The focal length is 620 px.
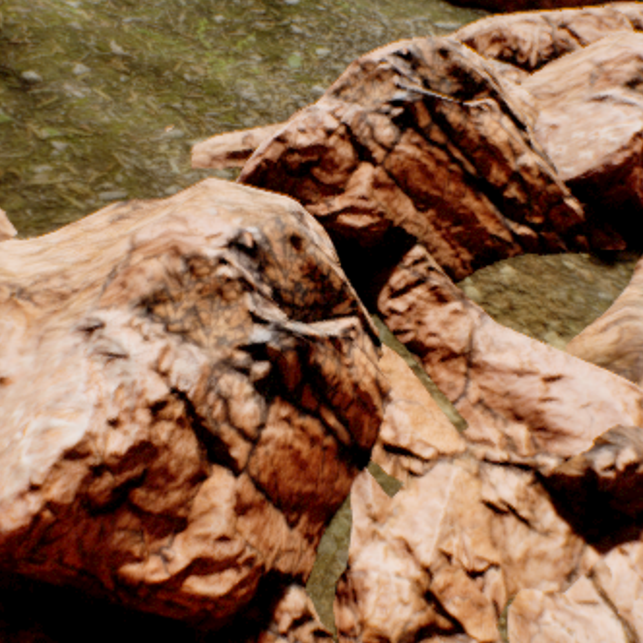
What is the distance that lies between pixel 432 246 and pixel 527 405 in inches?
338

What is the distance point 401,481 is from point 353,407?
317cm

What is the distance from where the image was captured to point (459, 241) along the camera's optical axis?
29.1m

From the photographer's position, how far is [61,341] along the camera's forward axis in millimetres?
18554

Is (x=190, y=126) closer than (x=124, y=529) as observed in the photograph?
No

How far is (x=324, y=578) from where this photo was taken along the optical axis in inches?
760

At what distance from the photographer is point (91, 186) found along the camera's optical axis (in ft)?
95.2

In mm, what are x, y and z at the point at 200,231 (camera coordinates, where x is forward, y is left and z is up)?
(20706, 4118, 3059)

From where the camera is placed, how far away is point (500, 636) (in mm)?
18885

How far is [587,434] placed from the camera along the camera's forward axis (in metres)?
21.9

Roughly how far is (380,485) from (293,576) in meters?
4.67

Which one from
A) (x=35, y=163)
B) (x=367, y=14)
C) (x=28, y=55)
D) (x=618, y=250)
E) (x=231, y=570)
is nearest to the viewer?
(x=231, y=570)

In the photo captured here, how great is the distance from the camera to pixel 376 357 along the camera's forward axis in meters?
24.5

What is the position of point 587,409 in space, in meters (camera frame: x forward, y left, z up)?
(22.60, -9.51, -3.13)

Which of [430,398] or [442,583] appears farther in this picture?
[430,398]

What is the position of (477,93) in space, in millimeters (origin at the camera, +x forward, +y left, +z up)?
(31193, -7815, 11530)

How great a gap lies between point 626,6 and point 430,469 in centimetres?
4607

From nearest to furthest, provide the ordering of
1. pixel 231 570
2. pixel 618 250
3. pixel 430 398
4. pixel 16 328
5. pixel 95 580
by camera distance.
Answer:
pixel 95 580 → pixel 231 570 → pixel 16 328 → pixel 430 398 → pixel 618 250

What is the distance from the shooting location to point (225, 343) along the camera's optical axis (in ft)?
60.4

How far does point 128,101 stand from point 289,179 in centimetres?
1267

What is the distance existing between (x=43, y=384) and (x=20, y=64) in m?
24.7

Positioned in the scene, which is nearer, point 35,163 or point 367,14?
point 35,163

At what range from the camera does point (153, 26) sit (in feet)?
131
